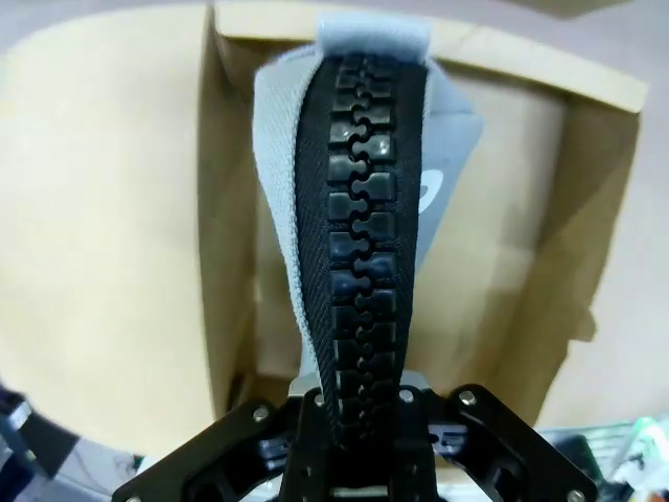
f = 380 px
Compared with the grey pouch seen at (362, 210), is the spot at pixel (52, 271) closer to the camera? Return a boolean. False
